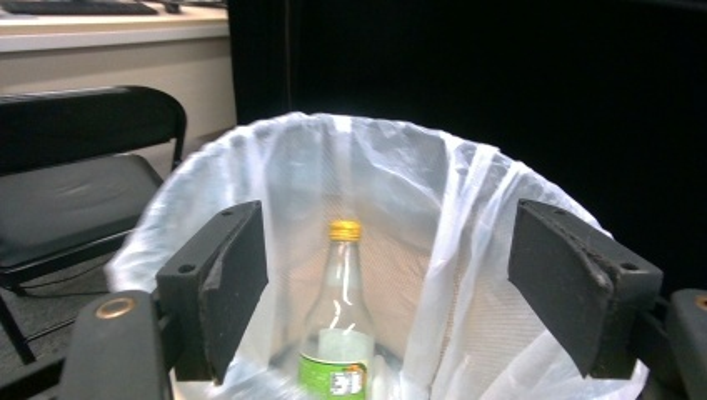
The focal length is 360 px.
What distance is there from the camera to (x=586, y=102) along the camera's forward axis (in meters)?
0.967

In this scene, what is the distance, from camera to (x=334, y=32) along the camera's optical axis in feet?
4.488

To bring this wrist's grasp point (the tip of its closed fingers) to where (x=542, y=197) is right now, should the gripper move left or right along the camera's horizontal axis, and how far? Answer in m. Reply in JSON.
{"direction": "right", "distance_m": 0.114}

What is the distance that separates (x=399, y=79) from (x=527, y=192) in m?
1.125

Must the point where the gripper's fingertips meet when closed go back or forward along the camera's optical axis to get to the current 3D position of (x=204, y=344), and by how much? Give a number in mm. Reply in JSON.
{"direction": "back", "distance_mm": 44}

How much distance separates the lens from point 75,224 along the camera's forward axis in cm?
84.5

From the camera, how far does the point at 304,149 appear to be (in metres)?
0.276

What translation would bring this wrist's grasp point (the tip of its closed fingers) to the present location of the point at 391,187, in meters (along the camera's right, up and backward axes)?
(0.022, 0.016, -0.185)

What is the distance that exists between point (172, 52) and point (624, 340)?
1.692 metres

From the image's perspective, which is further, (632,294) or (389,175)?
(389,175)

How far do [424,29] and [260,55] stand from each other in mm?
596

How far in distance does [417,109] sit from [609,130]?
579mm

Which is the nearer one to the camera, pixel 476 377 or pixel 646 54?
pixel 476 377

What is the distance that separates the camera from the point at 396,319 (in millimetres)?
358

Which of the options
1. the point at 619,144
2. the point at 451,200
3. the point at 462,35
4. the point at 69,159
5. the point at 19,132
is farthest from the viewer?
the point at 462,35

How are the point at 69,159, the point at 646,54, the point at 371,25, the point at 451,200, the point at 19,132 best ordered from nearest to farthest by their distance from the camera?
the point at 451,200, the point at 19,132, the point at 69,159, the point at 646,54, the point at 371,25

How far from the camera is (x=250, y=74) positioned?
1.340 m

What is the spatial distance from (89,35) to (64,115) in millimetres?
731

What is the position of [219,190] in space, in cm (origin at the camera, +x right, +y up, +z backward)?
(-8.0, 0.5, -21.7)

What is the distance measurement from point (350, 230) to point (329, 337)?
0.292 ft

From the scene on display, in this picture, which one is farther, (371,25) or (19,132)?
(371,25)

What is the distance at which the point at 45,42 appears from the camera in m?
1.083

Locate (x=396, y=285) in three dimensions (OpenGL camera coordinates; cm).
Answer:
(4.2, -8.2, -34.4)

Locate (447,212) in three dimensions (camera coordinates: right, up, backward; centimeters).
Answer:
(7.3, -1.0, -27.6)

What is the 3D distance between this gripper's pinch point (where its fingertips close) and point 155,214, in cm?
11.2

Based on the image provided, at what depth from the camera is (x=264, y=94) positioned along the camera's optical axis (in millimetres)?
1432

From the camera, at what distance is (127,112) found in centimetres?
73.0
